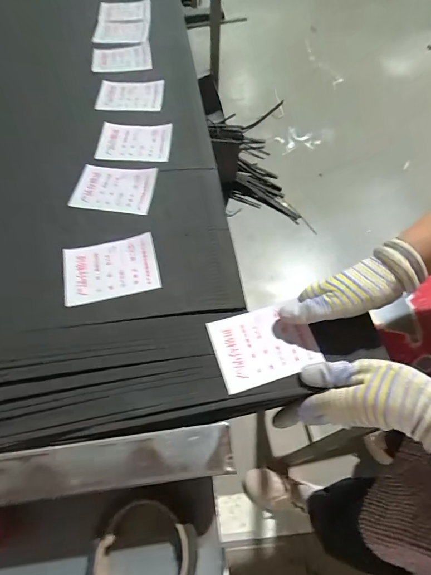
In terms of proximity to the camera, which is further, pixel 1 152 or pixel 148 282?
pixel 1 152

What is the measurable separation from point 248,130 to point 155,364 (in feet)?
6.515

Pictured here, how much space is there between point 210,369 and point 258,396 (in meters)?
0.054

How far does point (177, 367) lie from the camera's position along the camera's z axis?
1.071 feet

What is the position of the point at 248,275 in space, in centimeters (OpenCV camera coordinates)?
(15.4, -5.6, 151.0)

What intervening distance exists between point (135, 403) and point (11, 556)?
171mm

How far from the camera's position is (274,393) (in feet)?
1.043

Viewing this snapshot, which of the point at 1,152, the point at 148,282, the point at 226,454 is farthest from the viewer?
the point at 1,152

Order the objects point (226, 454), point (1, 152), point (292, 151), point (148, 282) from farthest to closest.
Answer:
point (292, 151), point (1, 152), point (148, 282), point (226, 454)

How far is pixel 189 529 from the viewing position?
0.962 feet

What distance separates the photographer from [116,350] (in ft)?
1.097

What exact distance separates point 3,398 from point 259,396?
248 mm

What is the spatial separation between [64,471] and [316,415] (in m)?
0.231

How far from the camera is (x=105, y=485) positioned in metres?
0.258

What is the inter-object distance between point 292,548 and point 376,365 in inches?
41.16

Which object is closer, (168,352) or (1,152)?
(168,352)

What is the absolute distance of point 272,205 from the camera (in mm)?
1744

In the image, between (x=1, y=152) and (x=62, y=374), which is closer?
(x=62, y=374)

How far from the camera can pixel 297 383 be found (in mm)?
324

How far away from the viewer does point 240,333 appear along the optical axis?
1.136ft

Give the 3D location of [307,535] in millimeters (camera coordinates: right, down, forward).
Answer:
(294, 789, 1039)

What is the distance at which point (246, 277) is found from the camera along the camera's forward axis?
1.503 metres

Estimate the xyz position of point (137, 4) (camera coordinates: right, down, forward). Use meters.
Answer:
(-0.176, -0.637, 0.733)
